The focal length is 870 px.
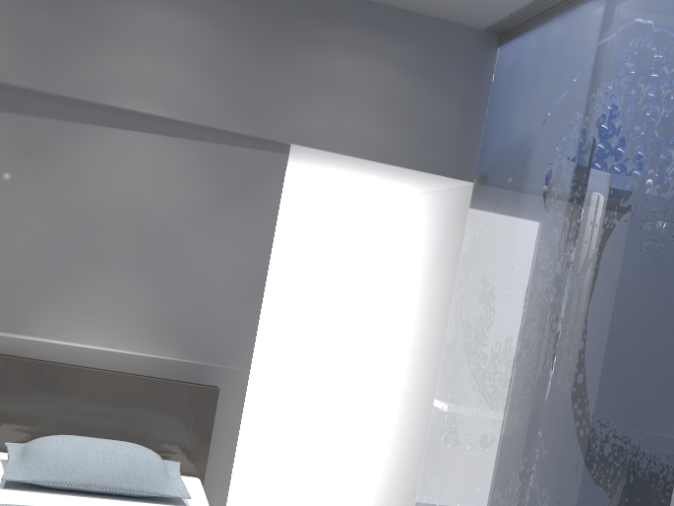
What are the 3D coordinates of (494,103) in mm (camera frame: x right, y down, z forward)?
(764, -724, 4339)

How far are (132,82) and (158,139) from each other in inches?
11.1

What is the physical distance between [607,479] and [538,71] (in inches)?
74.4

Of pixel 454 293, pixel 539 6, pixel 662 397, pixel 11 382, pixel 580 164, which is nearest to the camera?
pixel 662 397

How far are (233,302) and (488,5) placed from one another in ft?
5.90

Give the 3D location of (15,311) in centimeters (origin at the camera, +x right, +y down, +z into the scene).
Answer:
(-147, 27, 389)

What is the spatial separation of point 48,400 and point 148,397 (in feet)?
1.41

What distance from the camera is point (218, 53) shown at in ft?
13.3

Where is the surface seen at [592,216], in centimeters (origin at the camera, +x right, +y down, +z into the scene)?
(92, -13, 320)

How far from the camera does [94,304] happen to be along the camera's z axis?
398 centimetres

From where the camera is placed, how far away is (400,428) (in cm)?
480

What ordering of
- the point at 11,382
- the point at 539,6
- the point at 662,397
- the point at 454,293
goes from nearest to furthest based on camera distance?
the point at 662,397
the point at 11,382
the point at 539,6
the point at 454,293

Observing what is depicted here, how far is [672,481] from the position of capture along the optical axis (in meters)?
2.50

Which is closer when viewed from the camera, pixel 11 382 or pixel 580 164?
pixel 580 164

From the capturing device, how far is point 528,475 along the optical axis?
10.7 ft

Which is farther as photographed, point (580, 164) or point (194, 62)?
point (194, 62)

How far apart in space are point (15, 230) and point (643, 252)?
2.65 m

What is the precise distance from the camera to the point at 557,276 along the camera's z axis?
132 inches

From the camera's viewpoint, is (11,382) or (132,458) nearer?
(132,458)

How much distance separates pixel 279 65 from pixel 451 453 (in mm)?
1982

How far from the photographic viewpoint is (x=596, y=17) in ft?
11.5

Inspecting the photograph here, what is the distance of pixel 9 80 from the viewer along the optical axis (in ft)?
12.5

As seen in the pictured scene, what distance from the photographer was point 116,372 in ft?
12.6
